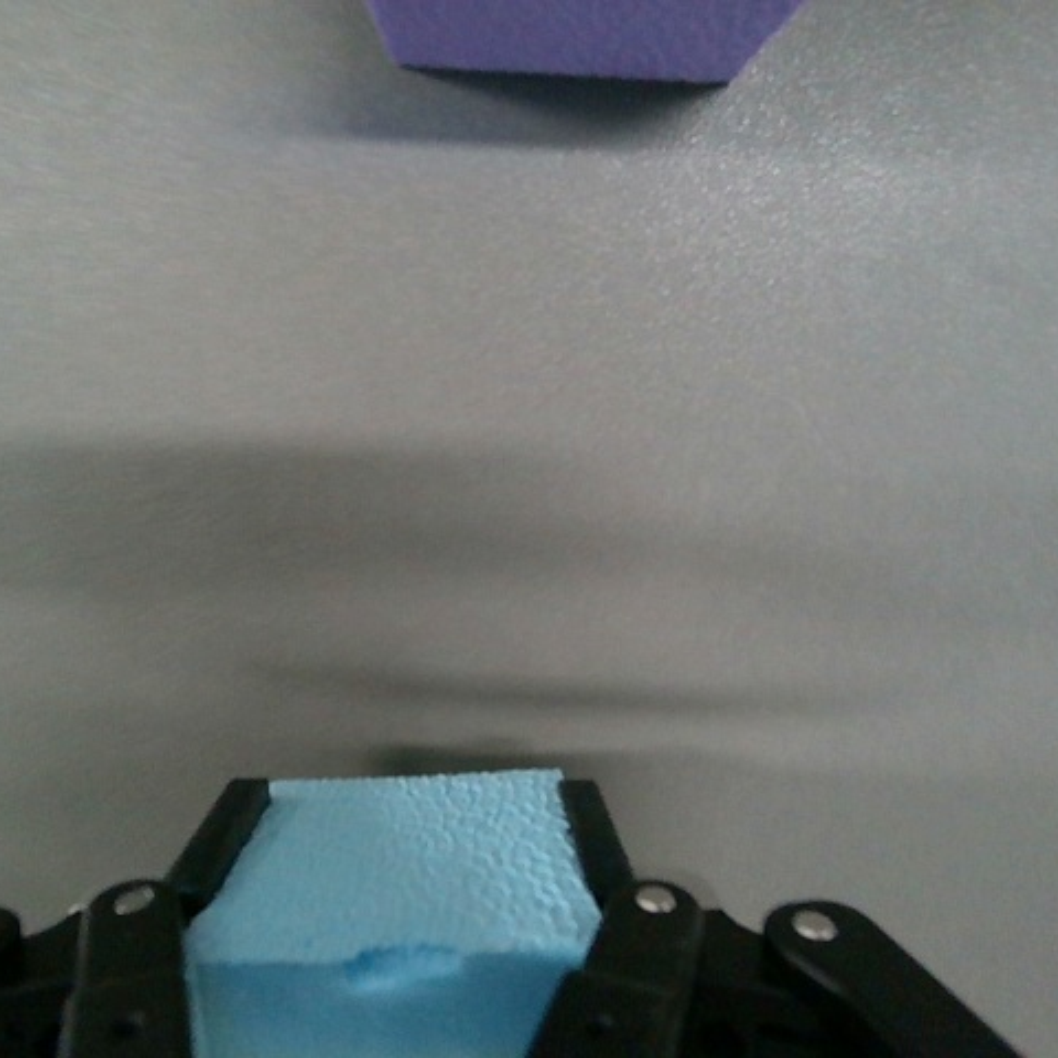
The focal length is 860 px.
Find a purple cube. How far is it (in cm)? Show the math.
Location: (578, 38)
Edge pixels: (384, 42), (763, 42)
Apparent size = 763 - 384 = 379 px
Actual size ≈ 6.1 cm
Depth = focal length * actual size / apparent size = 860 * 6.1 / 379 = 13.8 cm
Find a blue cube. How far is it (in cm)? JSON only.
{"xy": [395, 915], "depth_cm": 11.4}
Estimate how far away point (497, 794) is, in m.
0.149
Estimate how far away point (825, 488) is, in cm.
16.7
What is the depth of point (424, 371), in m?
0.167
